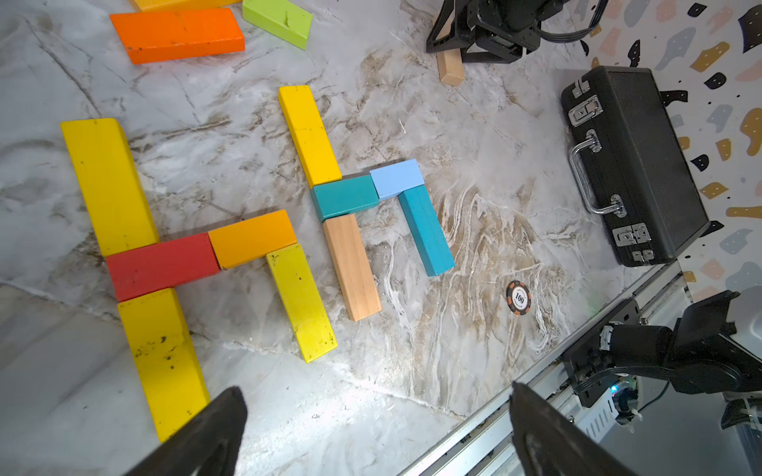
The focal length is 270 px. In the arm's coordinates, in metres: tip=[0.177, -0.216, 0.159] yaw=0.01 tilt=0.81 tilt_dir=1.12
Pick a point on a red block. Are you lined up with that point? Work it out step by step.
Red block: at (161, 266)
Where the gripper would land if it went straight down: (305, 352)
Offset right in the picture ≈ -0.102 m
Offset up in the picture ≈ 0.058 m
Picture right, in the arm's axes = (cos(yaw), sin(yaw)) = (cos(0.01), sin(0.01)) = (1.000, 0.010)
Picture up, in the arm's axes = (-sin(yaw), cos(yaw)) = (-0.010, 1.000)
Move = offset right · picture right + offset up · picture up = -0.102 · (1.000, 0.010) + 0.058 · (-0.010, 1.000) = (-0.103, 0.057) m
Target = tip + move = (0.177, -0.216) + (-0.103, 0.057) = (0.074, -0.159) m
Length of the move = √((-0.103)² + 0.057²) = 0.118 m
Lined up (within 0.02 m)? 0.118 ≥ 0.02, so no
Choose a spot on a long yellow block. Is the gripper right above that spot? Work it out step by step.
Long yellow block: at (310, 136)
Where the gripper would land if it went straight down: (305, 352)
Offset right in the picture ≈ -0.007 m
Offset up in the picture ≈ 0.178 m
Picture right, in the arm's axes = (cos(yaw), sin(yaw)) = (cos(0.01), sin(0.01)) = (1.000, 0.010)
Picture up, in the arm's axes = (-sin(yaw), cos(yaw)) = (-0.010, 1.000)
Move = offset right · picture right + offset up · picture up = -0.007 · (1.000, 0.010) + 0.178 · (-0.010, 1.000) = (-0.009, 0.178) m
Target = tip + move = (0.177, -0.216) + (-0.009, 0.178) = (0.168, -0.038) m
Length of the move = √((-0.009)² + 0.178²) = 0.178 m
Lined up (within 0.02 m)? 0.178 ≥ 0.02, so no
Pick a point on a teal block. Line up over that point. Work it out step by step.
Teal block: at (344, 196)
Where the gripper would land if it went straight down: (305, 352)
Offset right in the picture ≈ 0.027 m
Offset up in the picture ≈ 0.128 m
Picture right, in the arm's axes = (cos(yaw), sin(yaw)) = (cos(0.01), sin(0.01)) = (1.000, 0.010)
Picture up, in the arm's axes = (-sin(yaw), cos(yaw)) = (-0.010, 1.000)
Move = offset right · picture right + offset up · picture up = 0.027 · (1.000, 0.010) + 0.128 · (-0.010, 1.000) = (0.026, 0.128) m
Target = tip + move = (0.177, -0.216) + (0.026, 0.128) = (0.203, -0.088) m
Length of the move = √(0.026² + 0.128²) = 0.131 m
Lined up before moving (within 0.02 m)? 0.131 ≥ 0.02, so no
